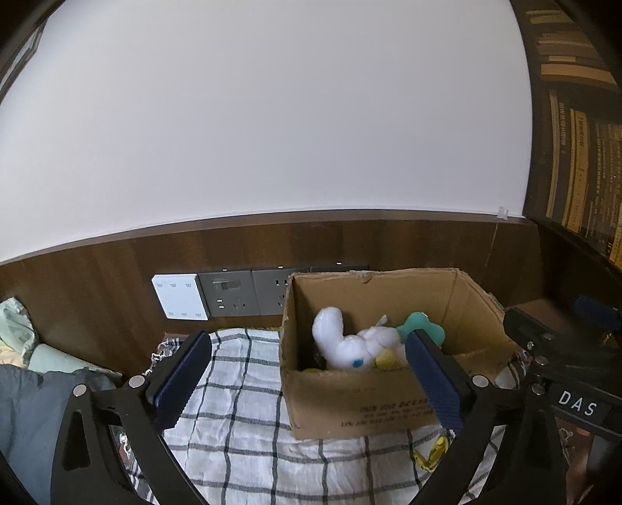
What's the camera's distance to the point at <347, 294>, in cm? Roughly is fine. Approximately 29 centimetres.
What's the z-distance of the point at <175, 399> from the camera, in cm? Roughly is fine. Approximately 7 centimetres.
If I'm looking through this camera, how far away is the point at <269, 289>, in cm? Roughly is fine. Approximately 35 centimetres.
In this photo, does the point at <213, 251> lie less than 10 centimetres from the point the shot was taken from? No.
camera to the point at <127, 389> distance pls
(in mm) Approximately 55 millimetres.
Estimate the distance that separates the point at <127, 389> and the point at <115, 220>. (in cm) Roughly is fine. Approximately 42 centimetres.
